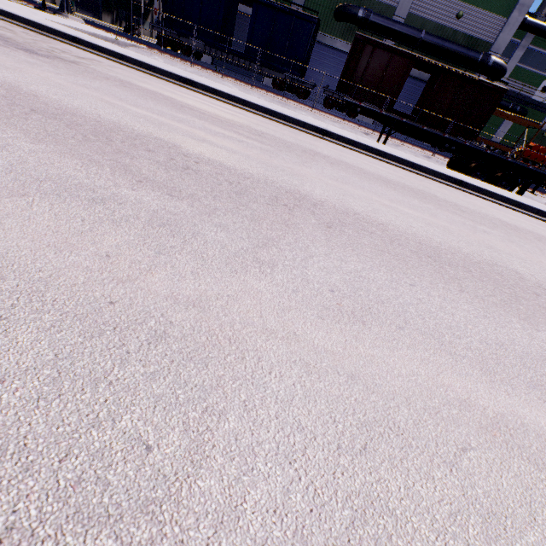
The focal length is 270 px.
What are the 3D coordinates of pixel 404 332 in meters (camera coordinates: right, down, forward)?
(0.92, 0.42, 1.91)

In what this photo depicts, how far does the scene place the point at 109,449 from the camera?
907 mm

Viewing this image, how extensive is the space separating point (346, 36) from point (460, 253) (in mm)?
27369

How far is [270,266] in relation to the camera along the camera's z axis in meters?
2.07

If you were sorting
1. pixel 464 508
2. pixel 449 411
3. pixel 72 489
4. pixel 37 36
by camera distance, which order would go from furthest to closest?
pixel 37 36
pixel 449 411
pixel 464 508
pixel 72 489

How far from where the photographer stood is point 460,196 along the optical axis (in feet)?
26.4

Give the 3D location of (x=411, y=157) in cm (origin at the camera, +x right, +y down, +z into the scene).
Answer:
(552, -460, 1087)

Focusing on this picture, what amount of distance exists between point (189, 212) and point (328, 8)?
2907 cm

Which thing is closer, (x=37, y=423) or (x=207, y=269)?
(x=37, y=423)

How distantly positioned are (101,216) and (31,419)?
143 centimetres

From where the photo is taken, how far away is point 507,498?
118cm

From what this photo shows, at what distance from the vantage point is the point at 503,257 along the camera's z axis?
4.21 metres

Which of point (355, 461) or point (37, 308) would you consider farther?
point (37, 308)

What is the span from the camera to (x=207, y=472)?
3.07ft

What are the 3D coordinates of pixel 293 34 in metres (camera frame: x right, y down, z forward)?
(1.42, -16.87, 19.31)

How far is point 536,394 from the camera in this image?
179 cm

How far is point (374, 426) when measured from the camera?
4.13ft

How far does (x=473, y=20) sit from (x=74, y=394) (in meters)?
32.2

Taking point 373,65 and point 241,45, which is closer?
point 373,65

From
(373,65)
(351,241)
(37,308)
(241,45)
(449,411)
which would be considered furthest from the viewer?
(241,45)

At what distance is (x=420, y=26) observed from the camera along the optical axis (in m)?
21.5

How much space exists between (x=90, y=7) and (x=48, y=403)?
60438 millimetres

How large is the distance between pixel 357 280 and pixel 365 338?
0.68 m
